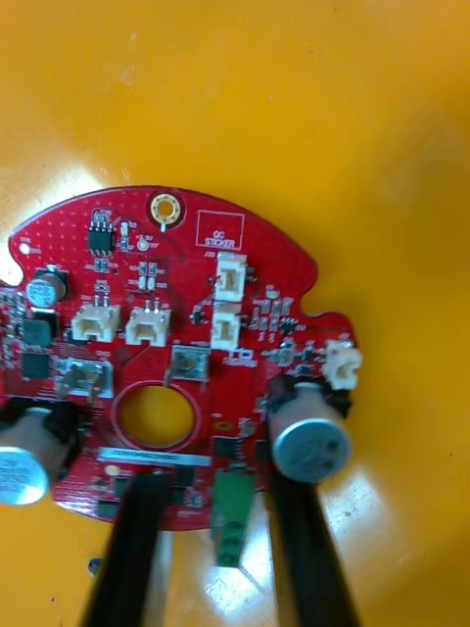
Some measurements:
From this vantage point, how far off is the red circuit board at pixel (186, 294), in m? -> Estimated at 0.083 meters.
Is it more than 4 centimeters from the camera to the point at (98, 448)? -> yes
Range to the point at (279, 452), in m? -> It's roughly 0.078 meters from the lens.
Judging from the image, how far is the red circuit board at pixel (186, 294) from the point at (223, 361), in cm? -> I'd say 1.8 centimeters.
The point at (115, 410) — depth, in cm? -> Looks like 9.3 centimeters.
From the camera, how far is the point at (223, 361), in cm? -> About 8.8 centimeters from the camera.
